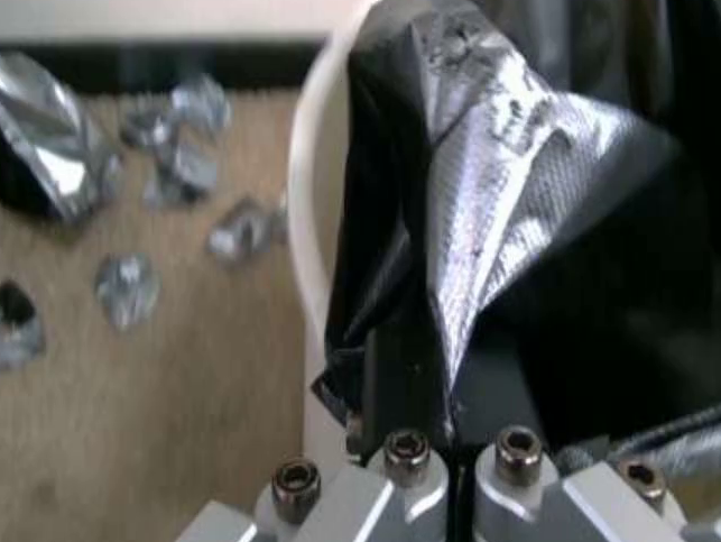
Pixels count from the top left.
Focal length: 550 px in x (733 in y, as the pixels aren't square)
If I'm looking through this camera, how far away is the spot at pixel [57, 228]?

19.3 inches or so.

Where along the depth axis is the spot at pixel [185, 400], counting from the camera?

17.5 inches from the camera.

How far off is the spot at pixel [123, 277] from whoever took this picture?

The camera is 18.9 inches from the spot at pixel [123, 277].

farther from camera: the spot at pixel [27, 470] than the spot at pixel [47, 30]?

no

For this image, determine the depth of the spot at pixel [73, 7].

The spot at pixel [73, 7] sits about 20.0 inches away.

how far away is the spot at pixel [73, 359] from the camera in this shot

Looks like 17.4 inches.

